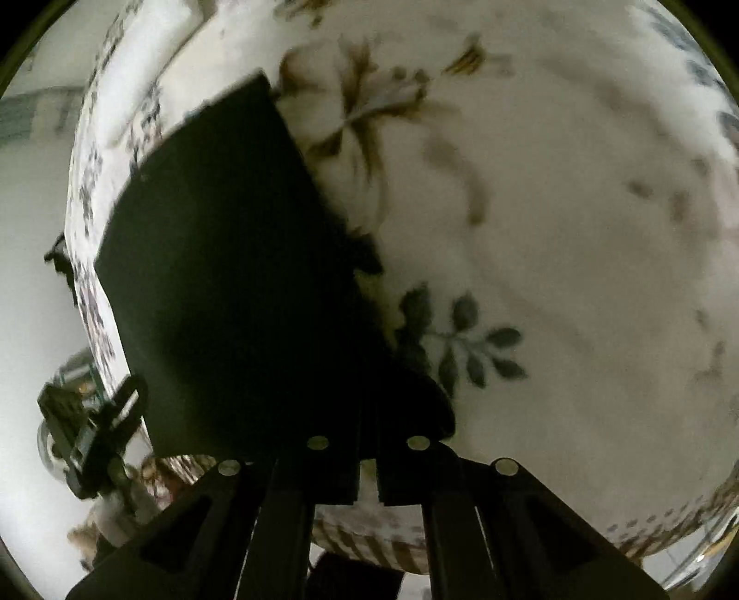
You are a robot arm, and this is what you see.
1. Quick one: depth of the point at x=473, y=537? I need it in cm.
The depth is 4.6 cm.
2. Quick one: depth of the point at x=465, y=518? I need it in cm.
The depth is 5.1 cm.
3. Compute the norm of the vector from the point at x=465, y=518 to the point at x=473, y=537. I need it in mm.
approx 6 mm
